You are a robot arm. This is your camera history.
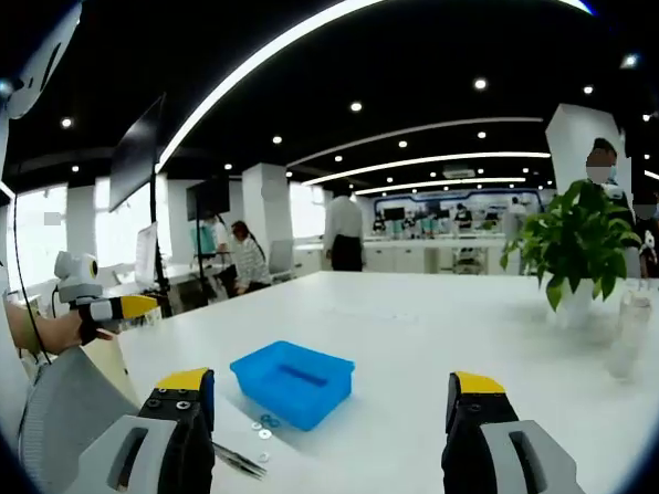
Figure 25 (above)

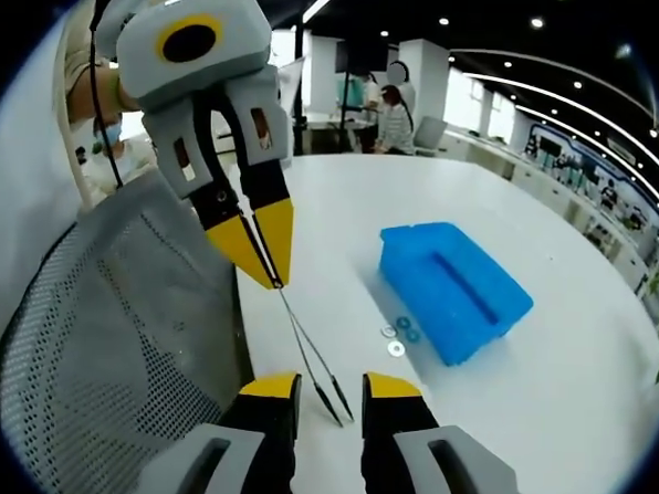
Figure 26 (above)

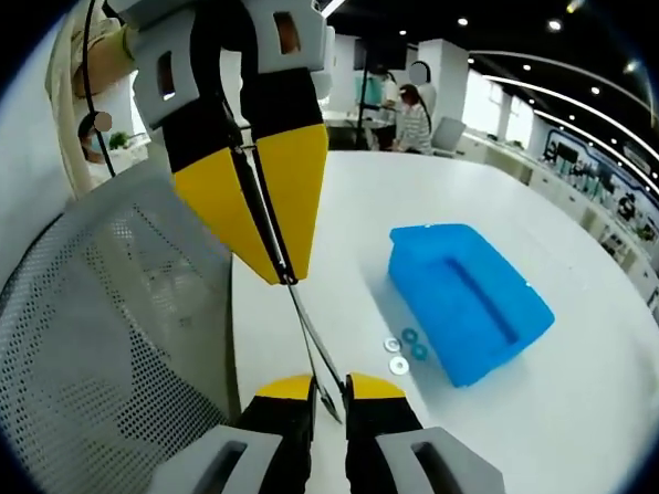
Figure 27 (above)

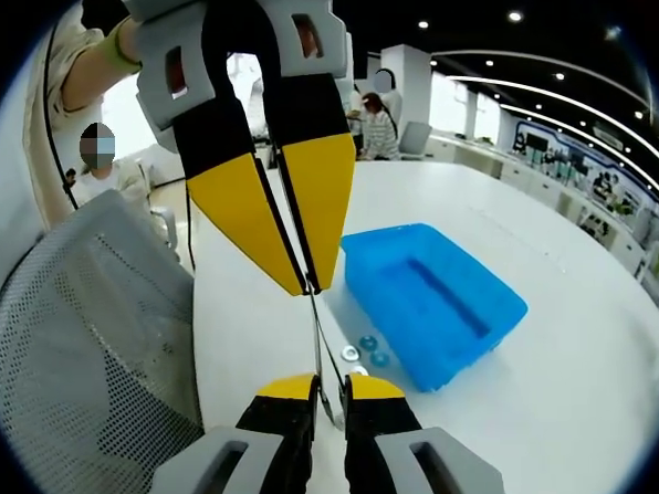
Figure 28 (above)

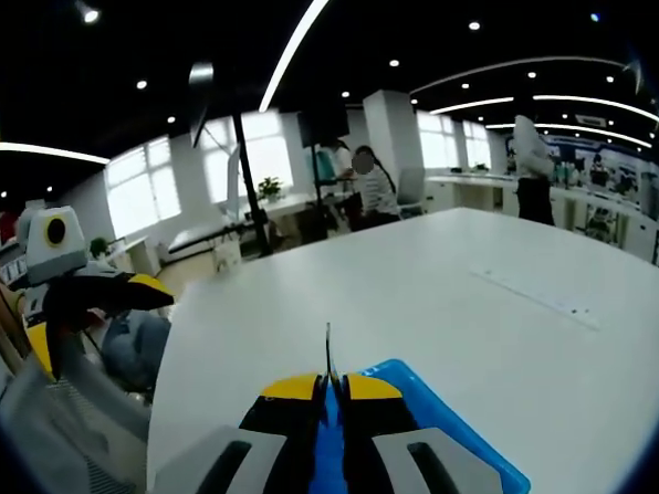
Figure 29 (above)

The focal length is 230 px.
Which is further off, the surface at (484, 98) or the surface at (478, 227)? The surface at (484, 98)
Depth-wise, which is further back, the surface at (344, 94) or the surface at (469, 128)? The surface at (469, 128)
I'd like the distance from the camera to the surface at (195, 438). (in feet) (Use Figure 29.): ~0.5 ft
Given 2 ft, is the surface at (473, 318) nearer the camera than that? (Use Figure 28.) Yes
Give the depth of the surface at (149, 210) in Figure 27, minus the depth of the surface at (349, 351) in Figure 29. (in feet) -0.3 ft
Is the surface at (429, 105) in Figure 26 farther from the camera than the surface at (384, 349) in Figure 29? Yes
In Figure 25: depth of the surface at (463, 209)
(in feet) ~14.6 ft
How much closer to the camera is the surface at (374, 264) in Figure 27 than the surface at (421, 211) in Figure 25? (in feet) 15.9 ft
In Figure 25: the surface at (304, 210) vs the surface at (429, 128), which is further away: The surface at (304, 210)
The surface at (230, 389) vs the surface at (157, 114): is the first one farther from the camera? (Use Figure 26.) Yes
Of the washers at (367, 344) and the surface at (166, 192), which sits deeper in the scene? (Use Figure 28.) The surface at (166, 192)
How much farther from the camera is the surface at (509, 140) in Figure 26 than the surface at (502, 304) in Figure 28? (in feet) 14.1 ft
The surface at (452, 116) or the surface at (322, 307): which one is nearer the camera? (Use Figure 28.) The surface at (322, 307)
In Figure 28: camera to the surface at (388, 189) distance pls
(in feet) ~1.8 ft
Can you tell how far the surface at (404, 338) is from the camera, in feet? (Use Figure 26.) ~0.7 ft
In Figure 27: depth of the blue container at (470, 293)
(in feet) ~0.8 ft
